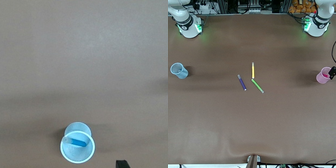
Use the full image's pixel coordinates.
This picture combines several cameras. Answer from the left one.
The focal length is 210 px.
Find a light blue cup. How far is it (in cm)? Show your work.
Location: (78, 156)
Edge pixels: (70, 123), (82, 162)
Span in pixels = √((82 − 70)² + (162 − 123)²) = 41 px
Real span ≈ 11.9 cm
Distance = focal length × real span ÷ span in pixels = 210 × 11.9 ÷ 41 = 61.0 cm
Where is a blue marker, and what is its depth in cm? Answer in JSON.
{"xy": [78, 141], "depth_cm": 60.1}
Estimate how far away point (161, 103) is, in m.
0.62
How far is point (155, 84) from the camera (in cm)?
61.6
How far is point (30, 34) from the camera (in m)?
0.61
